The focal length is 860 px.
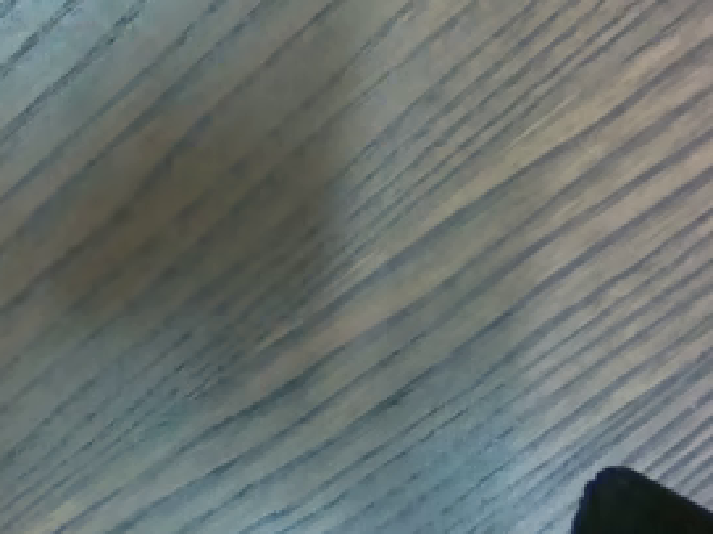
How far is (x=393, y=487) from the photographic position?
0.740 ft

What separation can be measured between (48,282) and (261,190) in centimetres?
5.5

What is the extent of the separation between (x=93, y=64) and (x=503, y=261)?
10.9 centimetres

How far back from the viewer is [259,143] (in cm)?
19.7

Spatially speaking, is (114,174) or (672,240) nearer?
(114,174)

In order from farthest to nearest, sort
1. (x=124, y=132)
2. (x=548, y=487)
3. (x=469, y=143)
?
(x=548, y=487) → (x=469, y=143) → (x=124, y=132)

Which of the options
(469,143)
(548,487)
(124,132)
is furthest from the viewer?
(548,487)

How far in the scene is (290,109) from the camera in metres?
0.197

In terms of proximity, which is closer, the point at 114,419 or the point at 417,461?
the point at 114,419

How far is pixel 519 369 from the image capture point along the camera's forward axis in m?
0.227

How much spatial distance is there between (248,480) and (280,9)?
0.114 meters

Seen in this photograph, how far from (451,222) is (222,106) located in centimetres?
6.2

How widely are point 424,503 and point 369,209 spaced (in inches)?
3.04

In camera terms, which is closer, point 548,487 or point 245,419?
point 245,419

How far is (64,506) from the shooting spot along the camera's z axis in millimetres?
205

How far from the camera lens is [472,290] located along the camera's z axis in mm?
219

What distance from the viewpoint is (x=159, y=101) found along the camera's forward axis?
0.188 meters

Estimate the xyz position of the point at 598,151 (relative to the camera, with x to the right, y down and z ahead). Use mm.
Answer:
(56, -28, 219)

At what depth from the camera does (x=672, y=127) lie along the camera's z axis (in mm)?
222

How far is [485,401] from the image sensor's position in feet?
0.743

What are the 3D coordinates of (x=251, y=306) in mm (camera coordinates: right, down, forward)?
(-26, 9, 205)

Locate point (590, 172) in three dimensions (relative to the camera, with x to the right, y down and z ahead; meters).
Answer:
(0.054, -0.023, 0.219)

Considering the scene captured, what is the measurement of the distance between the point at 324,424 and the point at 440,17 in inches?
3.99
